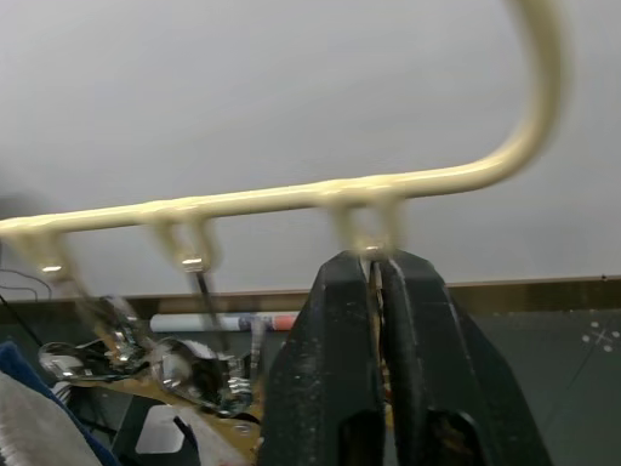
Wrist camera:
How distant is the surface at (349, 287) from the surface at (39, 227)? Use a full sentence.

The 3D distance between the surface at (39, 227) and the surface at (349, 287) comes to 9 cm.

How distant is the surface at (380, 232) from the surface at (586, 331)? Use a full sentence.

The 3D distance between the surface at (586, 331) and the surface at (380, 232) comes to 111 cm.

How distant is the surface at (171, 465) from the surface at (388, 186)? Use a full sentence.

The 3D distance between the surface at (388, 186) and the surface at (171, 465) comes to 95 cm.

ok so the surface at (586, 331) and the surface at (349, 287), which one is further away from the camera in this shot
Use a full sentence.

Of the surface at (586, 331) and the surface at (349, 287), the one with the larger depth is the surface at (586, 331).

